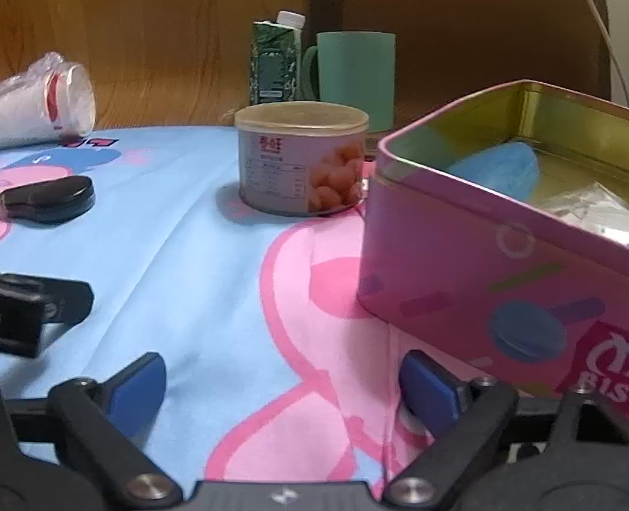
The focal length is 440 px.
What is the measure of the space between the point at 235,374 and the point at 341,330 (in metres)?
0.05

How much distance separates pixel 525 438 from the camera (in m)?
0.09

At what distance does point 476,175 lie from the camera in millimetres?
216

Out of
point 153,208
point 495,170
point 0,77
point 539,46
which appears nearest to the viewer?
point 495,170

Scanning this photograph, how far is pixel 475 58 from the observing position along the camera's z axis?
0.43 meters

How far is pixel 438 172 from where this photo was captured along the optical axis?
0.14 meters

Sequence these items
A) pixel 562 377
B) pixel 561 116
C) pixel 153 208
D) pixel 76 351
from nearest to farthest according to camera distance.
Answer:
pixel 562 377 < pixel 76 351 < pixel 153 208 < pixel 561 116

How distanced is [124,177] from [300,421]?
263 mm

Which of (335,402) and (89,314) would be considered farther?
(89,314)

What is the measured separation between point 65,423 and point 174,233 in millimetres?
184

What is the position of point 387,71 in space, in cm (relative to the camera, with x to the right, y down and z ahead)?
(7.3, -17.9, 40.5)

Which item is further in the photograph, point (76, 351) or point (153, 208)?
point (153, 208)

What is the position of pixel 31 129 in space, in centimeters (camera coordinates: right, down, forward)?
(-30.9, -14.0, 40.3)

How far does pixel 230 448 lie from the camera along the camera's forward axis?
0.13 m

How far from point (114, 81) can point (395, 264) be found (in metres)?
0.49

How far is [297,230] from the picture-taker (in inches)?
9.70

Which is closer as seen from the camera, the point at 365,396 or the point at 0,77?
the point at 365,396

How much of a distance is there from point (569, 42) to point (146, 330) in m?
0.52

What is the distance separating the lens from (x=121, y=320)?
17.8 cm

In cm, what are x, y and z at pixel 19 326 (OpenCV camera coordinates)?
(-8.5, 2.1, 10.7)

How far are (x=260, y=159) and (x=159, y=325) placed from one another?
12.2 cm

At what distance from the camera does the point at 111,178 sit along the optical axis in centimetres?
32.1

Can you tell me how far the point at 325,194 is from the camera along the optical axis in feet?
0.86
